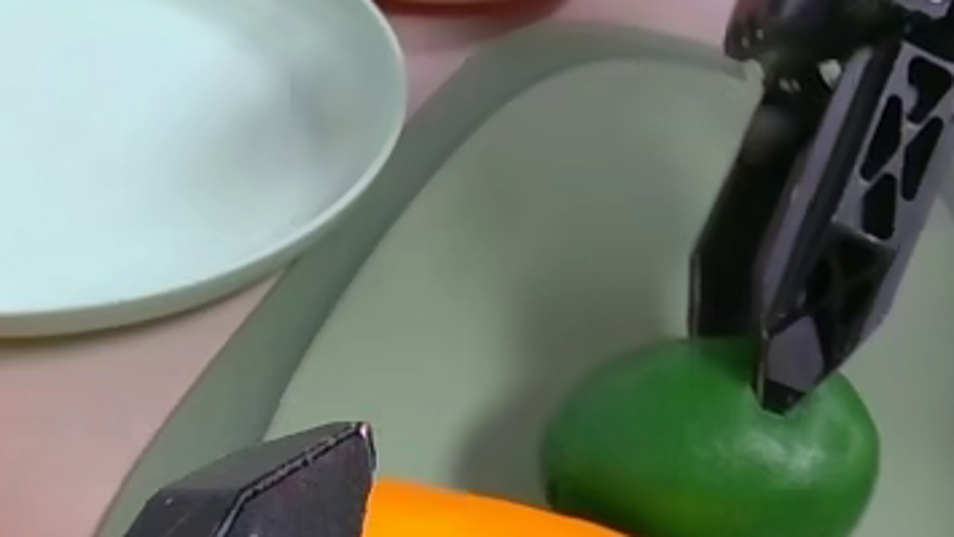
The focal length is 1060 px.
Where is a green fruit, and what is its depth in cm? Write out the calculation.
Position in the image: (667, 452)
Edge pixels: (574, 390), (861, 513)
Apparent size = sqrt((861 - 574)^2 + (513 - 390)^2) = 312 px
Real size ≈ 5.8 cm
Depth = focal length * real size / apparent size = 1060 * 5.8 / 312 = 19.7 cm
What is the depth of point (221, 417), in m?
0.212
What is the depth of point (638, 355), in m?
0.196
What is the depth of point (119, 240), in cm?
24.0
